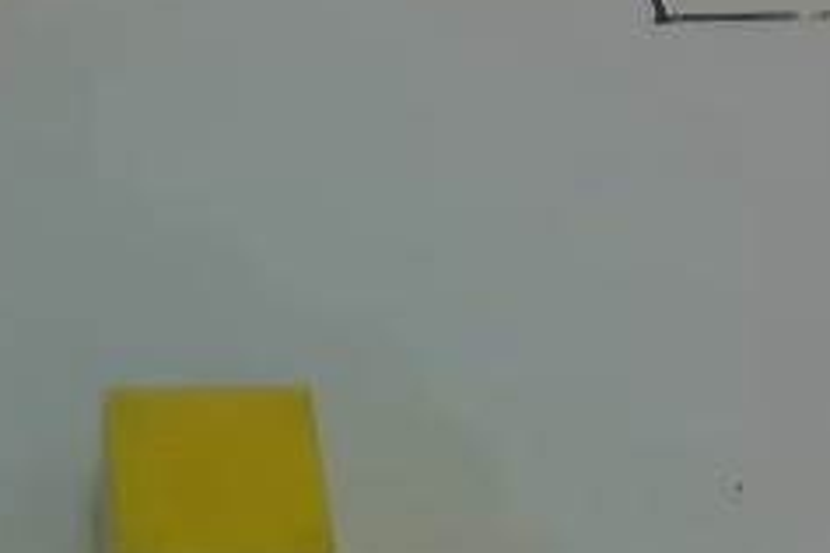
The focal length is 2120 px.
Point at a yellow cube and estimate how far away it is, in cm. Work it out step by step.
Location: (218, 544)
Endpoints: (99, 532), (330, 532)
Apparent size = 330 - 99 = 231 px
True size: about 4.1 cm
Depth = focal length * true size / apparent size = 2120 * 4.1 / 231 = 37.6 cm
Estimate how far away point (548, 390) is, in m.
0.452
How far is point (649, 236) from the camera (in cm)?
47.9
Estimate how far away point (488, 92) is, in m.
0.502
